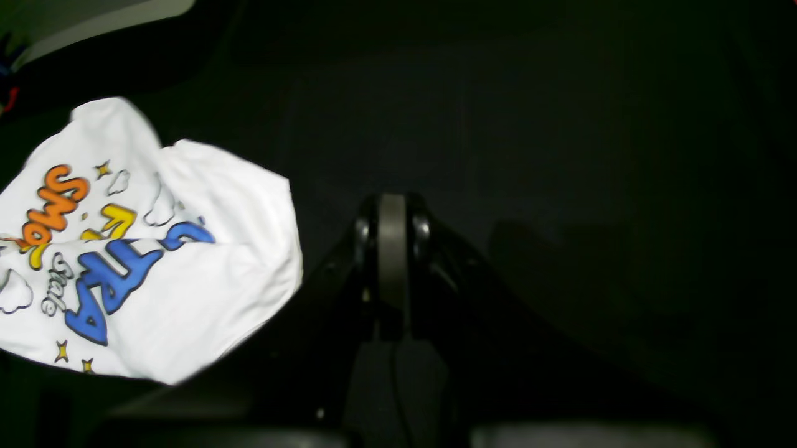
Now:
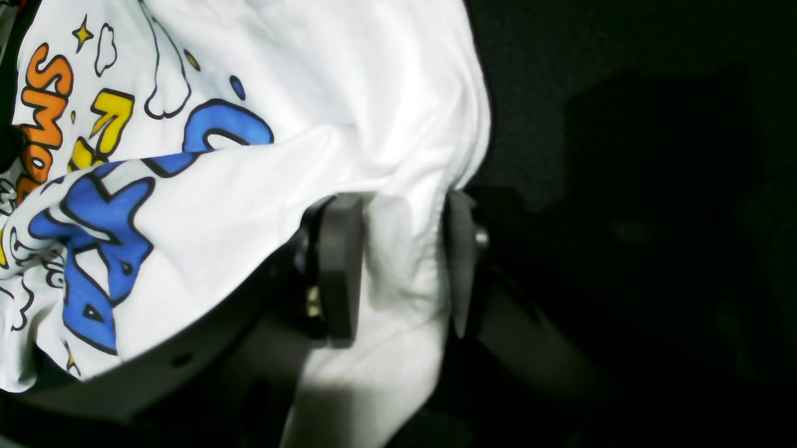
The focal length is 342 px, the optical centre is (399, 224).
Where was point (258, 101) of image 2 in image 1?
[210, 226]
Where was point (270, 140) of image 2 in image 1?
[214, 242]
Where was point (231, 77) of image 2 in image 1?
[200, 216]
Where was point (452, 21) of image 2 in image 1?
[285, 211]
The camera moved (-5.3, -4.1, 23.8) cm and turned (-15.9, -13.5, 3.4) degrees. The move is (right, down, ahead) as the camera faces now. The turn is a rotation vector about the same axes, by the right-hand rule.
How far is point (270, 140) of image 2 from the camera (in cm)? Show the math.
Match in image 1: (214, 242)
Lens distortion: small
With the camera's turn undone = (214, 242) rotated by (15.9, 13.5, -3.4) degrees = (304, 156)
Shift in x = 304 - 270 = 34 px
Pixels from centre = 304 - 399 = -95 px
Depth = (focal length * move right - pixels from centre * move ahead) / shift = (342 * (-5.3) - (-95) * 23.8) / 34 = (-1812.6 - (-2261)) / 34 = 448.4 / 34 = 13.2 cm
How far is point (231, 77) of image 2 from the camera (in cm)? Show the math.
Match in image 1: (200, 216)
Lens distortion: small
With the camera's turn undone = (200, 216) rotated by (15.9, 13.5, -3.4) degrees = (288, 132)
Shift in x = 288 - 231 = 57 px
Pixels from centre = 288 - 399 = -111 px
Depth = (focal length * move right - pixels from centre * move ahead) / shift = (342 * (-5.3) - (-111) * 23.8) / 57 = (-1812.6 - (-2641.8)) / 57 = 829.2 / 57 = 14.5 cm
